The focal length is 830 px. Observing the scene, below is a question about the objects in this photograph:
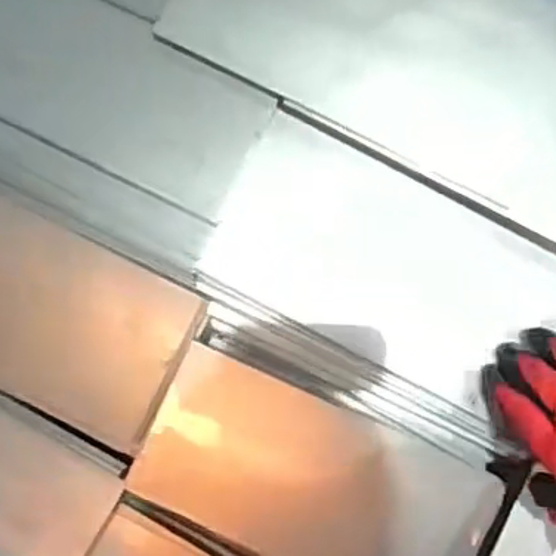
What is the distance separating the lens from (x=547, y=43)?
21.12 inches

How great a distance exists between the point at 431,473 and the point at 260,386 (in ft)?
0.468

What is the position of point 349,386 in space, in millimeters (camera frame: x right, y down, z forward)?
(54, 81, 613)

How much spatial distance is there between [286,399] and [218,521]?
10.8cm

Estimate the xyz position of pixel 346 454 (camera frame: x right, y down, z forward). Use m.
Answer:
(0.052, 0.134, 0.619)

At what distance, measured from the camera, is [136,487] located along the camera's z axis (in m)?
0.625

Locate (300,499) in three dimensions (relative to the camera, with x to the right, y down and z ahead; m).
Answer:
(0.018, 0.169, 0.627)

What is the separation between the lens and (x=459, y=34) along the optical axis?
0.545 metres

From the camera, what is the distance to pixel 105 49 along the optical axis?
570 mm

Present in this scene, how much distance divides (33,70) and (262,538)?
1.226ft

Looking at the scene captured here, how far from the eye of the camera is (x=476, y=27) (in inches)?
21.37

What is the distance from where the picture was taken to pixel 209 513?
0.630m

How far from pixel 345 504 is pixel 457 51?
0.337 metres

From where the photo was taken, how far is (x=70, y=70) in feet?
1.890

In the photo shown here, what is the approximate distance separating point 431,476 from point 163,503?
0.663ft

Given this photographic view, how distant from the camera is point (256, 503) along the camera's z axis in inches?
24.80

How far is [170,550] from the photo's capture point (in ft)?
2.149

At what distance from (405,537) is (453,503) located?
1.76 inches
